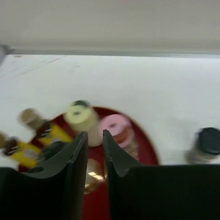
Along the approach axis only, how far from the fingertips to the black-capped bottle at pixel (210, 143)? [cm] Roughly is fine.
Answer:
about 4 cm
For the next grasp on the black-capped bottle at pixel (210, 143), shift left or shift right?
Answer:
right
